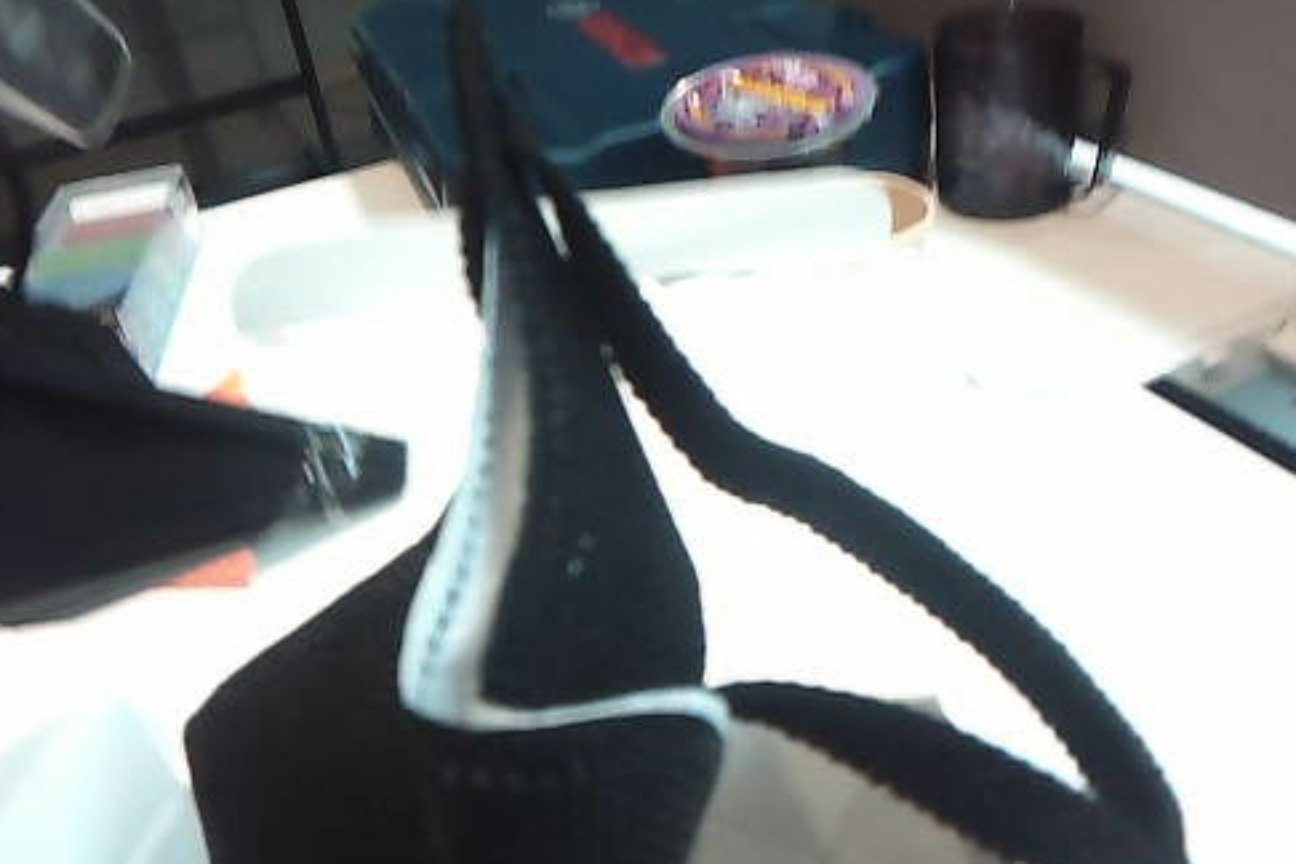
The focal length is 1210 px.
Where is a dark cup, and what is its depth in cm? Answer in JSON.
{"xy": [1014, 65], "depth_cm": 63.7}
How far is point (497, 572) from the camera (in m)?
0.08
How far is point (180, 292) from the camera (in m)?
0.71
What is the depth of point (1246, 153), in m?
0.59
